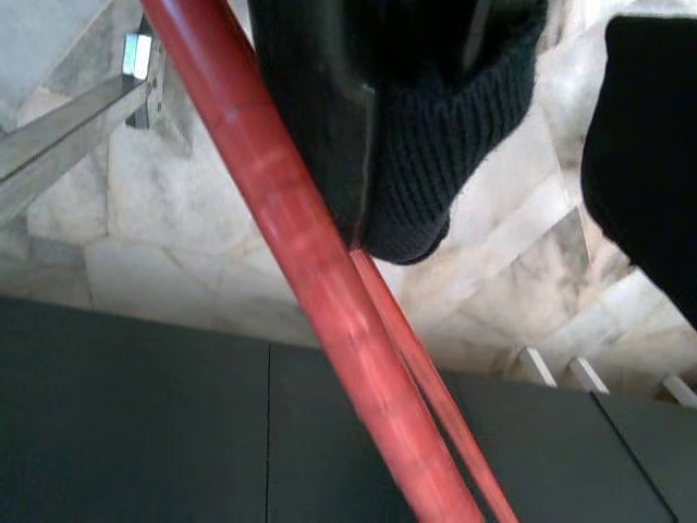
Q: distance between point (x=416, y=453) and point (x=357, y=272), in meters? 0.03 meters
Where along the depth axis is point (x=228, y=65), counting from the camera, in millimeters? 63 millimeters
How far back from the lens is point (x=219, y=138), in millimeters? 64 millimeters
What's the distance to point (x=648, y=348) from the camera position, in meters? 1.12 meters
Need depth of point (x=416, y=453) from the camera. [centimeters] 7 centimeters
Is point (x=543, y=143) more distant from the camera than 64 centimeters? Yep
